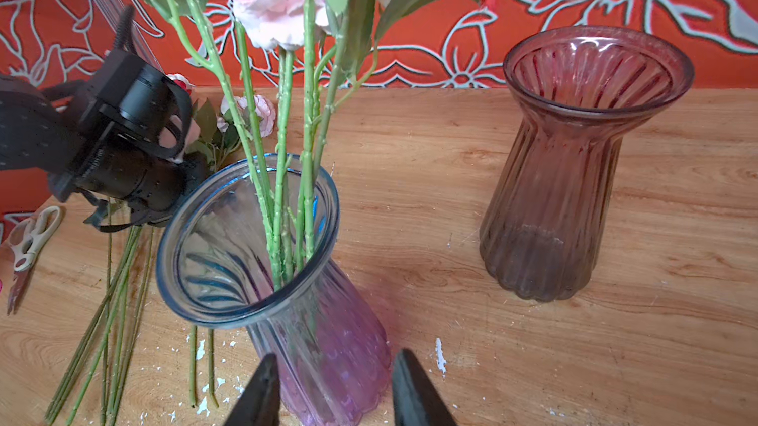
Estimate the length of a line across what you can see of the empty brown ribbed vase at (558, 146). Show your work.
Physical size ≈ 22.3 cm
Opposite edges: (491, 275), (621, 28)
Size in the image = √((621 − 491)² + (275 − 28)²) = 279 px
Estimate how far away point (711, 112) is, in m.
0.435
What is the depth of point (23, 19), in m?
0.630
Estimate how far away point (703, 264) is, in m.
0.320
